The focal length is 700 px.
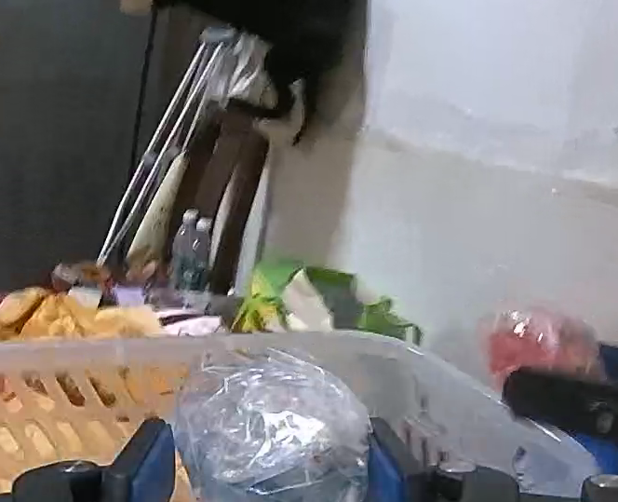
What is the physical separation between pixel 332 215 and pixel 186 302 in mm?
357

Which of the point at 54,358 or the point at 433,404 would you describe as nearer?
the point at 54,358

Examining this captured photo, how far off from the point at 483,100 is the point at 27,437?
0.96 m

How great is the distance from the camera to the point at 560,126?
0.96 metres

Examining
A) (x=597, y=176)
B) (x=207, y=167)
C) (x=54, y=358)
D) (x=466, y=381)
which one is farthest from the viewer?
(x=207, y=167)

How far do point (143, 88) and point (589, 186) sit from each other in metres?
2.16

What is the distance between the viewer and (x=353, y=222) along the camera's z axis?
1.41 metres

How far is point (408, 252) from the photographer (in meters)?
1.25

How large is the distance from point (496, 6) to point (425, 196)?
1.172 ft

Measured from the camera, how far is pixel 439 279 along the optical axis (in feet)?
3.86

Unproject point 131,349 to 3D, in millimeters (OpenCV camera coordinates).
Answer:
(-90, 50, 341)

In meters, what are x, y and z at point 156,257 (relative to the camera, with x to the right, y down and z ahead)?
(-0.416, 0.017, 1.873)

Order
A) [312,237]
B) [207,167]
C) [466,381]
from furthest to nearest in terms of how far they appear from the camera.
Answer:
[207,167] → [312,237] → [466,381]

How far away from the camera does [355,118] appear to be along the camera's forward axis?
55.75 inches

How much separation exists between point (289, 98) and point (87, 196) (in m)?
1.49

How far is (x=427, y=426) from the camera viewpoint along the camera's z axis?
1.254 ft

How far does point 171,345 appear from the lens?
13.86 inches

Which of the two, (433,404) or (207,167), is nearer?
(433,404)

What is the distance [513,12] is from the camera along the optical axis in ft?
3.41

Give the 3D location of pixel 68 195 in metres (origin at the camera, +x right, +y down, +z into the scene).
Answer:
(-0.950, -0.227, 2.633)

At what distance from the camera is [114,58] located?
8.553ft

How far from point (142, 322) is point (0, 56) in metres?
1.68

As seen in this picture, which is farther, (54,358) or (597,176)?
(597,176)
